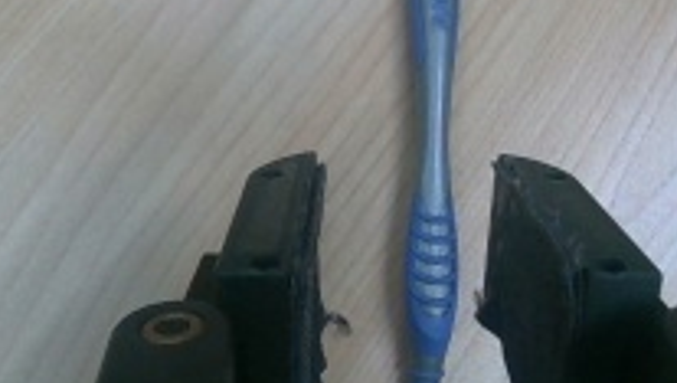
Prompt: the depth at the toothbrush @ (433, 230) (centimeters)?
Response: Close to 17.0 cm.

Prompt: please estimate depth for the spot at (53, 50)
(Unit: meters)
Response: 0.182 m, roughly.

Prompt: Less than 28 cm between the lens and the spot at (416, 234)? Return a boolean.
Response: true

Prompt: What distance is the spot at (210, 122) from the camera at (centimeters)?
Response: Maybe 18.0 cm.

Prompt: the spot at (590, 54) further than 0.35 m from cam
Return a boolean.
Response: false

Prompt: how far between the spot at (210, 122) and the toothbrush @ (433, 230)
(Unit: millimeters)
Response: About 62 mm.

